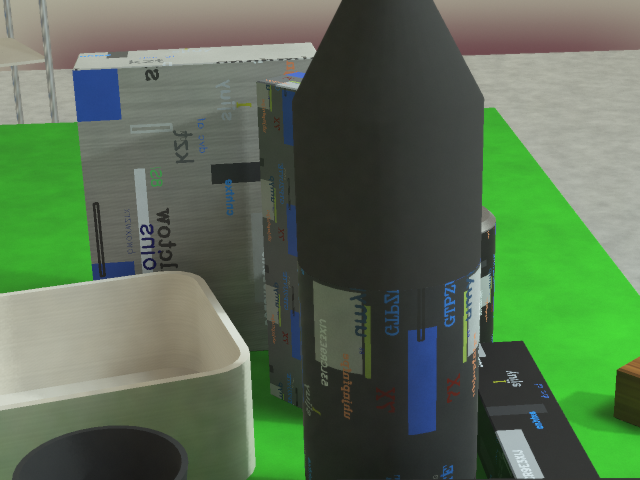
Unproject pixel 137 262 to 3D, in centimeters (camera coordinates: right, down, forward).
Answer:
(-12.4, 1.5, 79.3)

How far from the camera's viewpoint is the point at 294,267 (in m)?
0.711

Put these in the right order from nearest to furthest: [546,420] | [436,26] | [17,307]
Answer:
[436,26]
[546,420]
[17,307]

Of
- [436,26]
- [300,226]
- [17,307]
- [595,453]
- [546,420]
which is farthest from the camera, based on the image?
[17,307]

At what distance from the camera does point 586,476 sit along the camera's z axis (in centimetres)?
58.5

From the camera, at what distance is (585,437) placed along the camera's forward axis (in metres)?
0.701

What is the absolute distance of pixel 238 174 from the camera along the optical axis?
78.1 centimetres

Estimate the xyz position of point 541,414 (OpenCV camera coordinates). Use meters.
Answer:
(0.123, 0.097, 0.647)

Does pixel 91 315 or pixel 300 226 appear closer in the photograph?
pixel 300 226

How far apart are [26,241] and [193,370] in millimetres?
333

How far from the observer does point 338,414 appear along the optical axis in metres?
0.551

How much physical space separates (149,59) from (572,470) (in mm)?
382

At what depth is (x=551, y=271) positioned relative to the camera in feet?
3.136

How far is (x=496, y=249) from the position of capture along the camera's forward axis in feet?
3.306

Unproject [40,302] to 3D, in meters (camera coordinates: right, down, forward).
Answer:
(-0.181, 0.041, 0.755)

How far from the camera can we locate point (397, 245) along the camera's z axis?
513 mm

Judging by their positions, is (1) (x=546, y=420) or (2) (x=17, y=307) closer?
(1) (x=546, y=420)

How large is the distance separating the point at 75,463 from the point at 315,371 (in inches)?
4.87

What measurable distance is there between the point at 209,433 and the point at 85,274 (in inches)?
14.56

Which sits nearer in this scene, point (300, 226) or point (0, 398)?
point (300, 226)

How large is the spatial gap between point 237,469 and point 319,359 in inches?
5.47

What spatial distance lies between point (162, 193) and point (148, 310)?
7.9 centimetres

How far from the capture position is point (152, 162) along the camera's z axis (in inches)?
30.37
